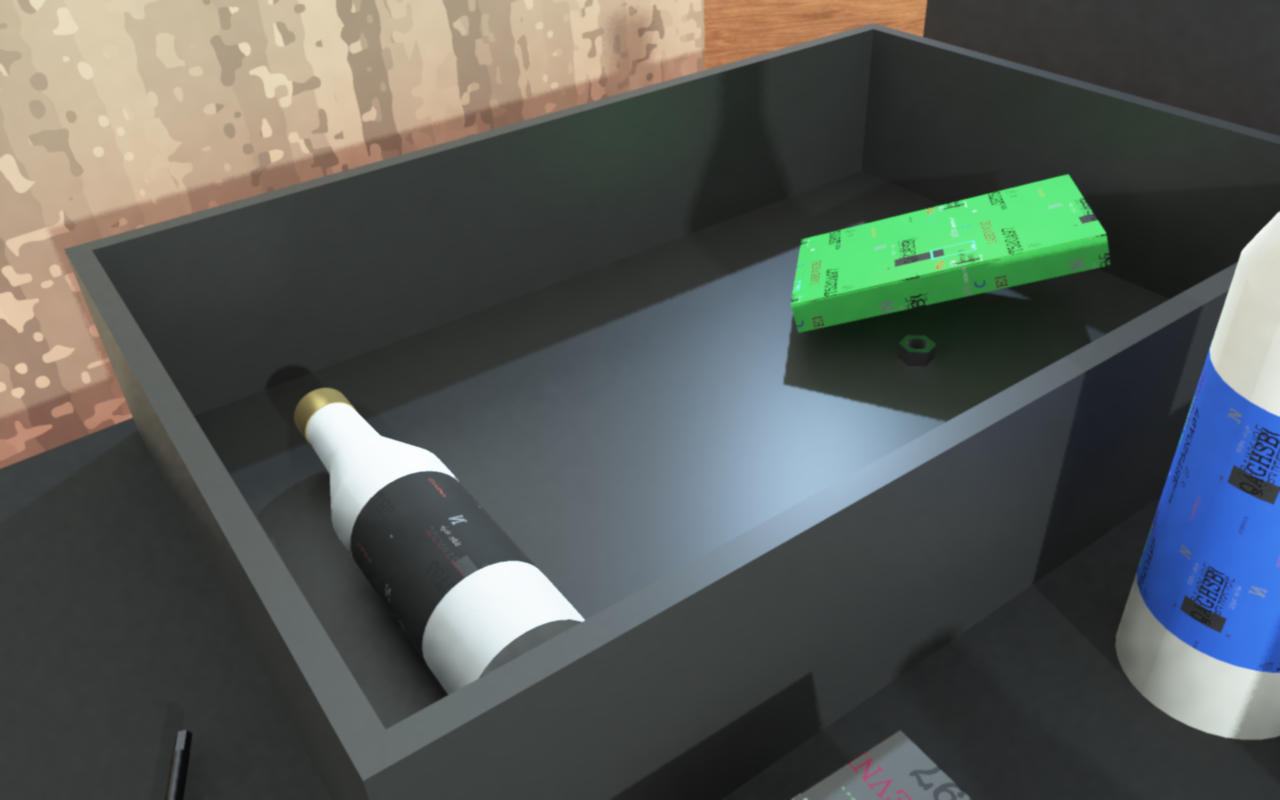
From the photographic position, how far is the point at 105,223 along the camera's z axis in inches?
29.22

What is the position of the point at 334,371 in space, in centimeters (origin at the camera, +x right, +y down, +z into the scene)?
(-19.3, -1.8, 65.2)

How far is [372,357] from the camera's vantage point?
663 mm

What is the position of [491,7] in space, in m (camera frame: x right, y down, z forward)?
(-0.124, -0.327, 0.858)

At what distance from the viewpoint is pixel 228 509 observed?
14.41 inches

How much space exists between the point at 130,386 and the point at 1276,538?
49.4 centimetres

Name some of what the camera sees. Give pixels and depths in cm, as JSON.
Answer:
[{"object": "bottle", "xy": [430, 548], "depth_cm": 43.0}]

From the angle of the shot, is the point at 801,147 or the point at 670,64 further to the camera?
the point at 670,64

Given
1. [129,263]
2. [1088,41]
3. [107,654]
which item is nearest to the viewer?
[107,654]

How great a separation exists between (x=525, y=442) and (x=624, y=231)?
0.228 meters

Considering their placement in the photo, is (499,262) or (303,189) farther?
(499,262)

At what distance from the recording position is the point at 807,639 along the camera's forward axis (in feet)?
1.245

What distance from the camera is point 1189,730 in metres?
0.414

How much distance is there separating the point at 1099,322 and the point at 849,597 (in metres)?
0.372

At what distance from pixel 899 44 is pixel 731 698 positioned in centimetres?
58.9

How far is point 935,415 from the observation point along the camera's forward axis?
0.587m

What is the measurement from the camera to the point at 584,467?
1.845 ft

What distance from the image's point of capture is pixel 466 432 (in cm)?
59.3
